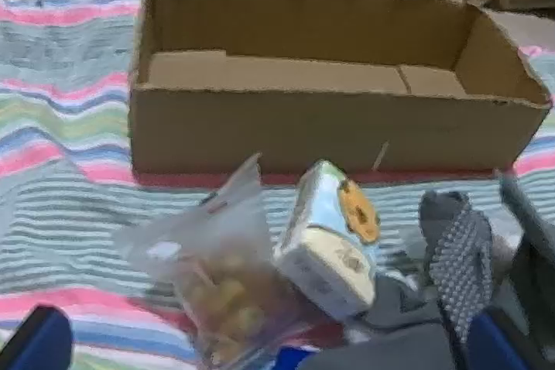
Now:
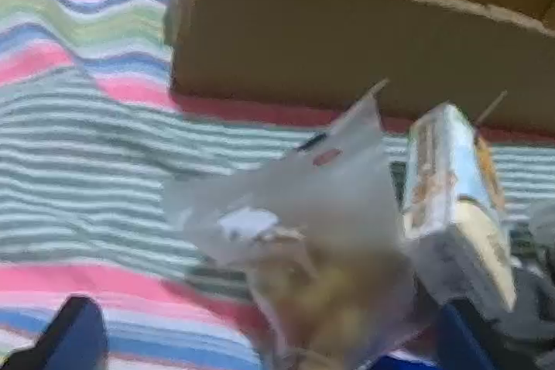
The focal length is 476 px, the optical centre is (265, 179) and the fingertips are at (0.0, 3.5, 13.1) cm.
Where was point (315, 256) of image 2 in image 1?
[211, 270]
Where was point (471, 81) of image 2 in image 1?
[354, 139]
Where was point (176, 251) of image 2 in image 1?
[136, 279]
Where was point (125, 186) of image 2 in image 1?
[102, 238]
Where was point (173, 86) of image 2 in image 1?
[134, 167]
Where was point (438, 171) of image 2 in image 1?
[304, 210]
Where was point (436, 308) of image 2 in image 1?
[315, 307]
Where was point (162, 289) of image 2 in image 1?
[126, 303]
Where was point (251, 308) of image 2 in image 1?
[183, 312]
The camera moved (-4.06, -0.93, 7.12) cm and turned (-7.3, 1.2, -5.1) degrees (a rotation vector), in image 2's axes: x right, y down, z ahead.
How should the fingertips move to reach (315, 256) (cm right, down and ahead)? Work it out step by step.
In image 1: (211, 270)
Lens distortion: small
Corrected for the turn = (211, 270) rotated by (7.3, -1.2, 5.1) degrees = (197, 203)
Parallax in x = 197 - 315 = -118 px
Pixels from centre = 197 - 265 = -68 px
Depth = (focal length * move right - pixels from centre * move ahead) / parallax = (476 * (-4.06) - (-68) * 7.12) / (-118) = (-1932.56 - (-484.16)) / (-118) = -1448.4 / (-118) = 12.3 cm
Right of the camera = (x - centre x) * depth / focal length = (315 - 265) * 12.3 / 476 = 1.3 cm
Down from the camera = (y - centre y) * depth / focal length = (256 - 179) * 12.3 / 476 = 2.0 cm
Offset = (right, down, depth) - fingertips = (1.3, 2.0, 12.3) - (0.0, 3.5, 13.1) = (1.3, -1.5, -0.8) cm
Between the fingers? maybe
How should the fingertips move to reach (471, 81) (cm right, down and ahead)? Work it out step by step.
In image 1: (354, 139)
Lens distortion: too large to triangulate
Estimated depth: about 18.6 cm
Right of the camera: about 8.7 cm
Down from the camera: about -4.2 cm
Offset = (right, down, depth) - fingertips = (8.7, -4.2, 18.6) - (0.0, 3.5, 13.1) = (8.7, -7.7, 5.5) cm
Between the fingers? no
